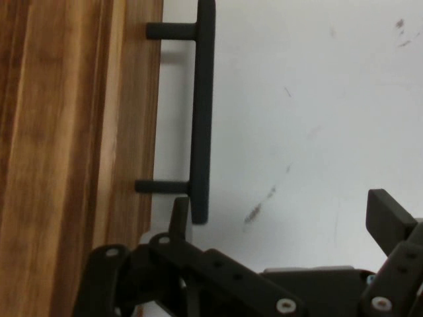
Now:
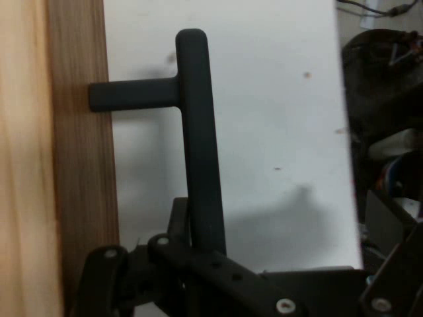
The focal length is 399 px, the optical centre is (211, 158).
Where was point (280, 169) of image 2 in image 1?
out of view
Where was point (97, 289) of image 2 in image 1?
on the gripper
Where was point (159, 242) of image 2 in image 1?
on the gripper
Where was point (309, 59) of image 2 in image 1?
out of view
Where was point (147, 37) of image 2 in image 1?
[390, 13]
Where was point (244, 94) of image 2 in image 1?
out of view
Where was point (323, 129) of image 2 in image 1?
out of view
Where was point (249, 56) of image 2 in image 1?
out of view
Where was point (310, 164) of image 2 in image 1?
out of view
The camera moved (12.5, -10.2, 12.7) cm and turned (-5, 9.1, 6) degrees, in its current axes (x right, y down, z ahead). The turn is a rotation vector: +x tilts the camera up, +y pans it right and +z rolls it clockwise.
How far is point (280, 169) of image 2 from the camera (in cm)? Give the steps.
Match in image 1: out of view, so can't triangulate
Estimated depth ≈ 23.7 cm
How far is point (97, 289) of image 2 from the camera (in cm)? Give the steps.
Match in image 1: it moves with the camera, so can't triangulate
Estimated depth ≈ 10.9 cm
